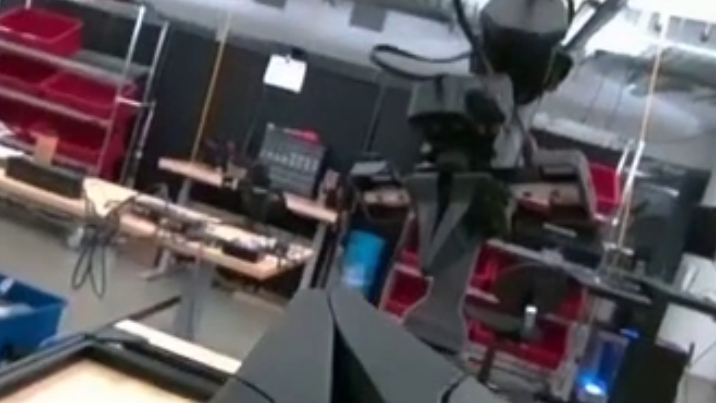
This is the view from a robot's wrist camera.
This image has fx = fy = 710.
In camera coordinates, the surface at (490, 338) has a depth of 4.137 metres.
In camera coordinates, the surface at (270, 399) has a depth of 0.069 metres.
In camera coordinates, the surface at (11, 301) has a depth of 2.893 metres.
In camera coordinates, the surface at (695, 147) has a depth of 4.970 metres.
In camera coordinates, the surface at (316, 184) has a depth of 4.736 metres.
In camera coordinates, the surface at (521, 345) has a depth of 3.911 metres.
